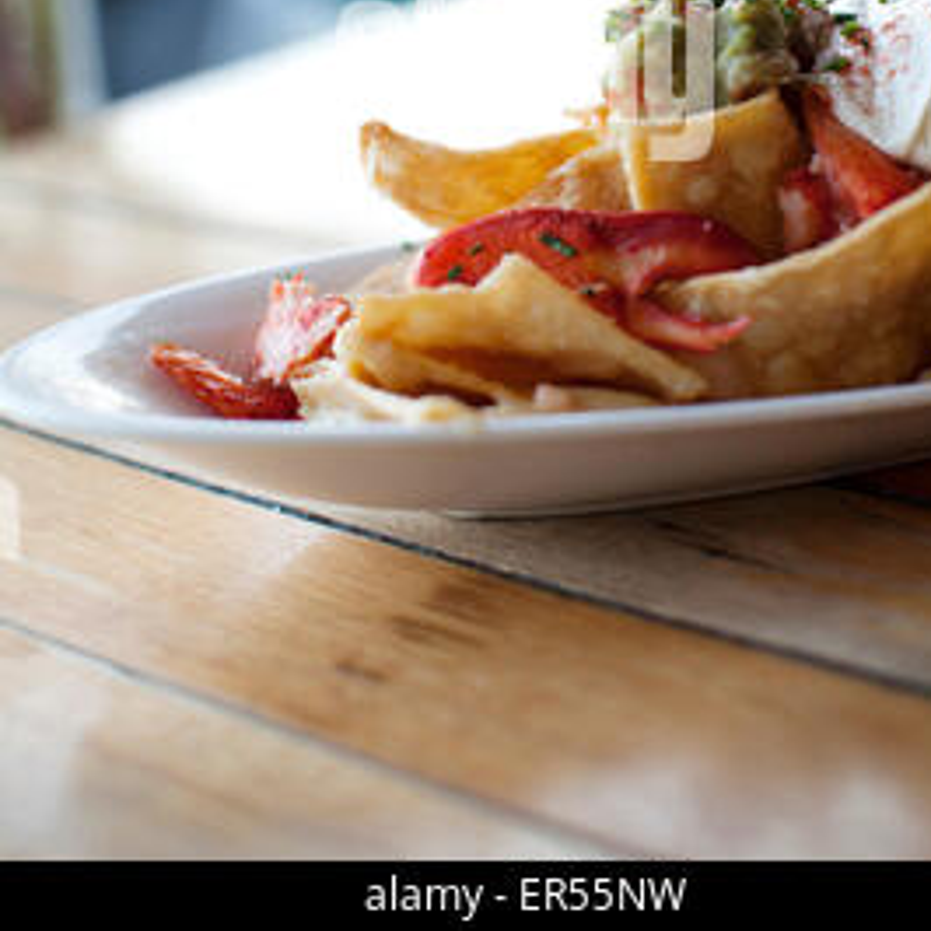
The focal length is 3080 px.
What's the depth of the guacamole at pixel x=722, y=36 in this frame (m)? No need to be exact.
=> The distance between the lens and the guacamole at pixel x=722, y=36 is 0.63 m.
